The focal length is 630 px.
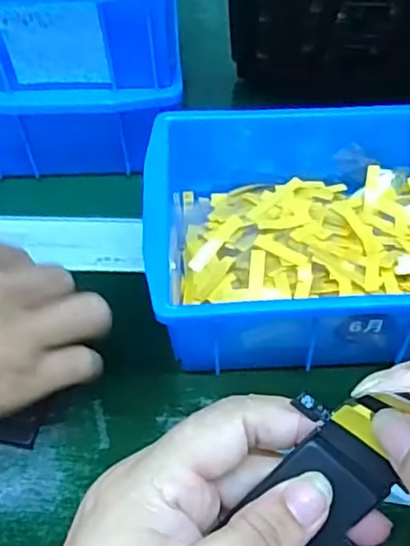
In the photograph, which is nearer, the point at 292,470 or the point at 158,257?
the point at 292,470

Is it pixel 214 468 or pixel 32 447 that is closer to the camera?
pixel 214 468

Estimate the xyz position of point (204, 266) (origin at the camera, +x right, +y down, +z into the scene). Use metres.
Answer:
(0.000, -0.001, 0.346)

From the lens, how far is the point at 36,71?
37.3 cm

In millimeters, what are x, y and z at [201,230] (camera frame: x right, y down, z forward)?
(-1, -22, 365)

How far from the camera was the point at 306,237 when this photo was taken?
0.346 metres

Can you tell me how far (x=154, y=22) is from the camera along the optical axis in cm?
35.3

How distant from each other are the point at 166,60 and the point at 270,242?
0.379ft

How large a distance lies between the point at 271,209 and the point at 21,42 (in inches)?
6.08

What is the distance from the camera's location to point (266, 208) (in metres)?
0.365

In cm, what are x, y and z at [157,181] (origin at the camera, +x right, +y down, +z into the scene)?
(-2.2, -4.3, 33.1)

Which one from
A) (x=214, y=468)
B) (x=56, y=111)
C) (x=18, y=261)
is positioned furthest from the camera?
(x=56, y=111)

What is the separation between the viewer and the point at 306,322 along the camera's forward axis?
11.69 inches

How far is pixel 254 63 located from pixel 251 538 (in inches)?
15.10

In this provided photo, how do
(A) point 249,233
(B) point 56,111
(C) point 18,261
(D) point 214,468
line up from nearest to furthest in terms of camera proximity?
(D) point 214,468
(C) point 18,261
(A) point 249,233
(B) point 56,111

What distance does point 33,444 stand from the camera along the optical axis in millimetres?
305

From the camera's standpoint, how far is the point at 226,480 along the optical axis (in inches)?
7.27

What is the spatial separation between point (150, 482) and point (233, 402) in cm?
3.4

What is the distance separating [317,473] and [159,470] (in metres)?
0.047

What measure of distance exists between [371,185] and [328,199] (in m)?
0.027

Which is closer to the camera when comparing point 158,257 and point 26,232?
point 158,257

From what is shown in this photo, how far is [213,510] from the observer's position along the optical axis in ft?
0.576

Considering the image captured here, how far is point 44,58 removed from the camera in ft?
1.209
